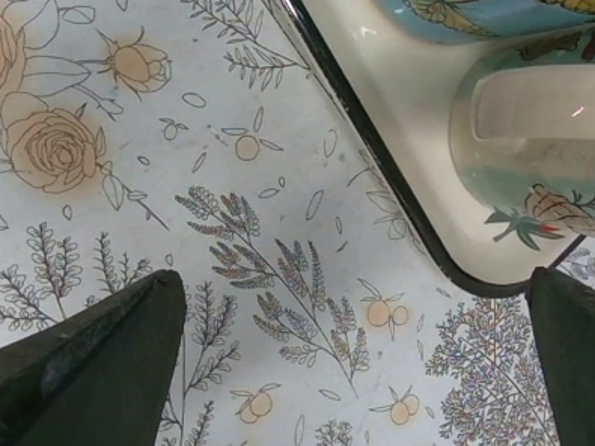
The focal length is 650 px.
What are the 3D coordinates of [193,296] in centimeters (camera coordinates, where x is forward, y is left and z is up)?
(24.1, 3.7, -2.6)

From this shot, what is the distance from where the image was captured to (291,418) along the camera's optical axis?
0.264 meters

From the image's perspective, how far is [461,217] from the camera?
27.9 centimetres

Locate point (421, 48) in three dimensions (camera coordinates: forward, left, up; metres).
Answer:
(0.260, -0.051, 0.071)

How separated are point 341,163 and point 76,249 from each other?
102 millimetres

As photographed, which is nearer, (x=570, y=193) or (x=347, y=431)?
(x=570, y=193)

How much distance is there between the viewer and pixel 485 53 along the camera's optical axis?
0.272 metres

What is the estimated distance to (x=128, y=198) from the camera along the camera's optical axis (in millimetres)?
228

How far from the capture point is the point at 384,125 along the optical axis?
257mm

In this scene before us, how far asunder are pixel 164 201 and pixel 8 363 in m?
0.140

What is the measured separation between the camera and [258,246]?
0.815ft

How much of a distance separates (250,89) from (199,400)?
11.6 centimetres

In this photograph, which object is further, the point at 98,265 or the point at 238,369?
the point at 238,369

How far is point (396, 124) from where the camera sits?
26.0 centimetres

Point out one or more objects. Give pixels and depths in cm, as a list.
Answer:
- tray [419, 121]: 26.4 cm

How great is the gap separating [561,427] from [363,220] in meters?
0.149

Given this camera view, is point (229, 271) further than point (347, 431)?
No

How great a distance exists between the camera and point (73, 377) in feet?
0.318
